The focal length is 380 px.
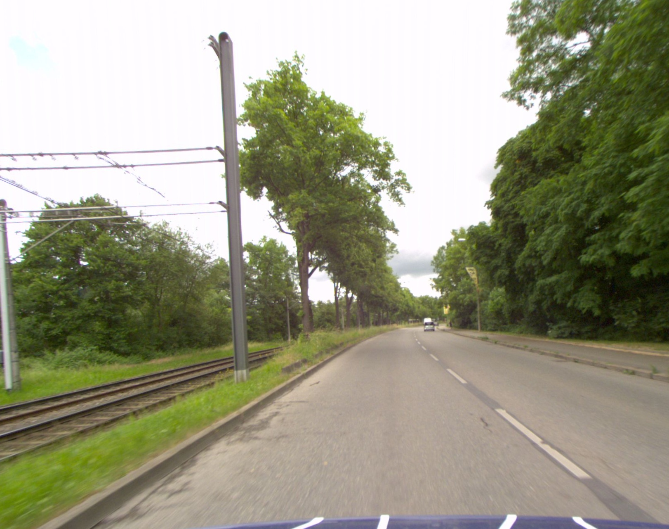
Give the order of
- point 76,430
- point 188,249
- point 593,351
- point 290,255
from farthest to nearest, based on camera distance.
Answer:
point 290,255 > point 188,249 > point 593,351 > point 76,430

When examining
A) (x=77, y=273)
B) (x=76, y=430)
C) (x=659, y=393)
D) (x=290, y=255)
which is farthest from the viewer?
(x=290, y=255)

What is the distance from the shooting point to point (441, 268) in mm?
56675

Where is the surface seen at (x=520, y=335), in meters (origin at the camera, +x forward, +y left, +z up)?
(29.23, -15.74, -5.79)

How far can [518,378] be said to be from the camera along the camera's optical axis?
1000cm

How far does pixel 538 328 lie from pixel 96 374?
98.7 ft

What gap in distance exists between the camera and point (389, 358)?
1831 cm

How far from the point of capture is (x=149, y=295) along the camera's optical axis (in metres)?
27.5

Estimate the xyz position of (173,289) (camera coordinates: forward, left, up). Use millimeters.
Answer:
(30027, 11667, -2016)

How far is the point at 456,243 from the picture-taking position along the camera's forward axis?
182ft

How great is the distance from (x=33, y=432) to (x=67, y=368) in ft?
49.7

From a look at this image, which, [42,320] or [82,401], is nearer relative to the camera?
[82,401]

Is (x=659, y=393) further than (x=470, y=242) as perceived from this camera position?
No

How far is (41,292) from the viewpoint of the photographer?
23823 mm

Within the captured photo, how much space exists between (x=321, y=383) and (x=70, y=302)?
68.0 feet

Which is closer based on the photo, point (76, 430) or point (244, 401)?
point (244, 401)

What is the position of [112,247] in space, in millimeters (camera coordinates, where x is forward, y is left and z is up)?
(25930, 13384, 796)

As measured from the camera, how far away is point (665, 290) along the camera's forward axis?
1507cm

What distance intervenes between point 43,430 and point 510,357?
16.5m

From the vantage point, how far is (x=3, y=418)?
491 inches

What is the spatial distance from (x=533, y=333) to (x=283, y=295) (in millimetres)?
39427

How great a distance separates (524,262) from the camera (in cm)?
2244

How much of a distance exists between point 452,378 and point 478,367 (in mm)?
2857
